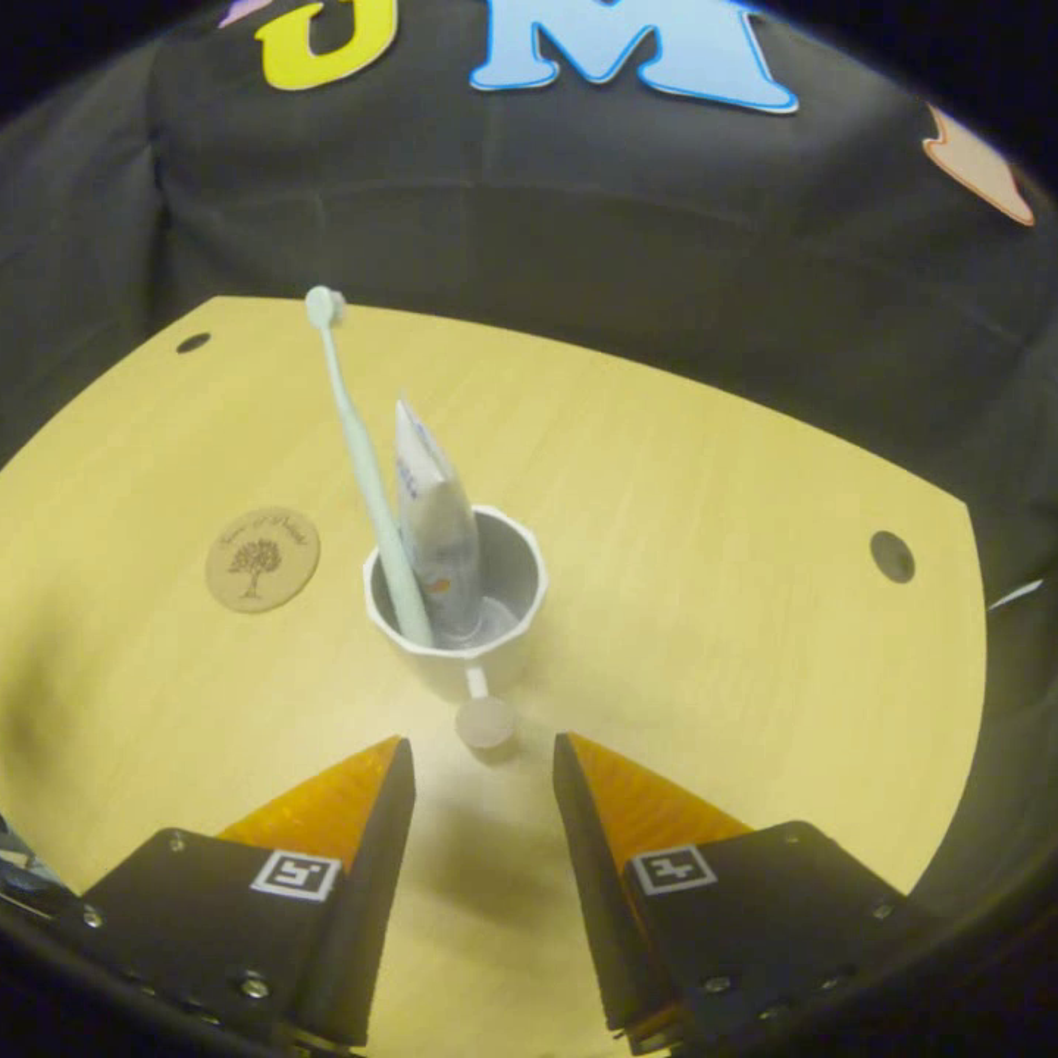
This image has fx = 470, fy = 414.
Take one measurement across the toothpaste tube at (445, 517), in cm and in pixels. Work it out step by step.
Physical span ≈ 3.0 cm
Edges: (399, 530), (472, 510)
Span in the image = √((472 − 399)² + (530 − 510)²) = 76 px
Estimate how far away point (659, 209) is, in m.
0.364
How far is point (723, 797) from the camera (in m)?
0.211
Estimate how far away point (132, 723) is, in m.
0.237
